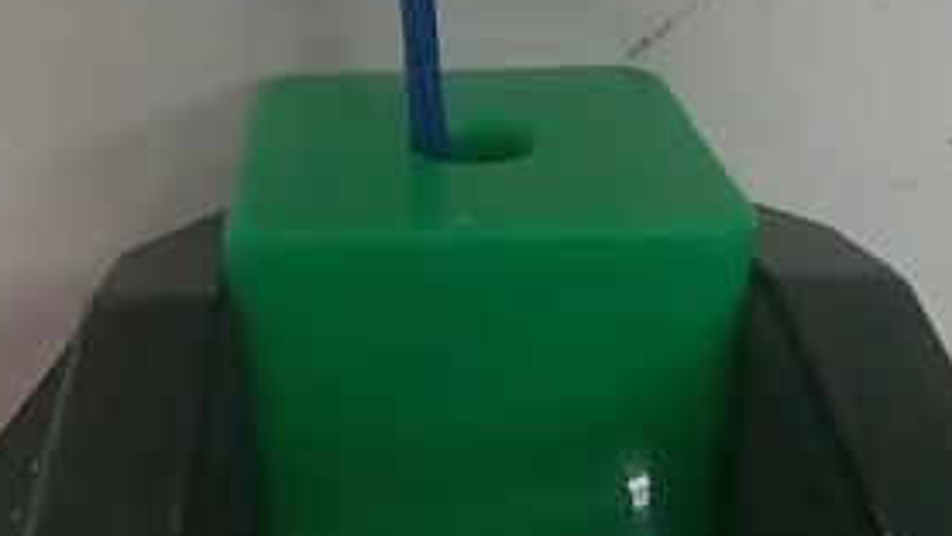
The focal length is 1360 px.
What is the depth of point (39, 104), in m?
0.103
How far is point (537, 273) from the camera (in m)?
0.075
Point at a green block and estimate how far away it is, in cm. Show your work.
Position in the image: (489, 335)
Edge pixels: (251, 368), (732, 355)
Size in pixels = √((732 - 251)² + (368 - 355)²) = 481 px
Real size ≈ 2.7 cm
Distance = focal length · real size / size in pixels = 1360 · 2.7 / 481 = 7.6 cm
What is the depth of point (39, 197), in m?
0.105
